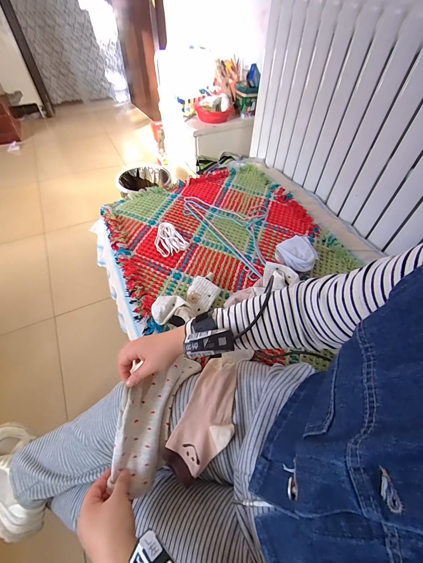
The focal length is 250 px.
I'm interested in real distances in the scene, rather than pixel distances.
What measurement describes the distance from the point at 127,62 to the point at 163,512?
2.881 meters

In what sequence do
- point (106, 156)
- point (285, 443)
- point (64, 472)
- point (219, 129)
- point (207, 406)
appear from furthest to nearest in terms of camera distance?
point (106, 156), point (219, 129), point (64, 472), point (207, 406), point (285, 443)

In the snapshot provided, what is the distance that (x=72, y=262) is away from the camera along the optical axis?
121.4cm

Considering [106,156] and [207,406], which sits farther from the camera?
[106,156]

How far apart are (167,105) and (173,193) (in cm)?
83.7

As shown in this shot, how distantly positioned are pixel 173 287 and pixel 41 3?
8.540 ft

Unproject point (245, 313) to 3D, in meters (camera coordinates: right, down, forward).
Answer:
(0.052, 0.050, 0.391)

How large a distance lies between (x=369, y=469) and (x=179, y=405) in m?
0.321

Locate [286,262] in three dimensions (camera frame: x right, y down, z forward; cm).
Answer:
(20.4, -5.2, 68.7)

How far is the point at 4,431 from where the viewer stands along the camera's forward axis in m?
0.644

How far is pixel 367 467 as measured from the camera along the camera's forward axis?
0.579 ft

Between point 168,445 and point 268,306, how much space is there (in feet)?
0.909

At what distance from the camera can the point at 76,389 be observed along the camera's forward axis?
88.4cm

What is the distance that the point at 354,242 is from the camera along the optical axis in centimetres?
80.9

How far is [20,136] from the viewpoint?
2.131m

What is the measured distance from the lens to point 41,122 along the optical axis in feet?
7.105

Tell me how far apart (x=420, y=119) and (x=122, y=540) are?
41.79 inches

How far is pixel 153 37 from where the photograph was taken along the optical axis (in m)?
1.714

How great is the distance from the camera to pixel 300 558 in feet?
0.782

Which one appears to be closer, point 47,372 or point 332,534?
point 332,534

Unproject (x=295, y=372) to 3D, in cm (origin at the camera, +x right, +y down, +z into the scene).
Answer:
(14.0, 15.2, 42.1)

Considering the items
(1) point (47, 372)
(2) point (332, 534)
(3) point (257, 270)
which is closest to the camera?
(2) point (332, 534)

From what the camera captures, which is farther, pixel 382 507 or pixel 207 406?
pixel 207 406
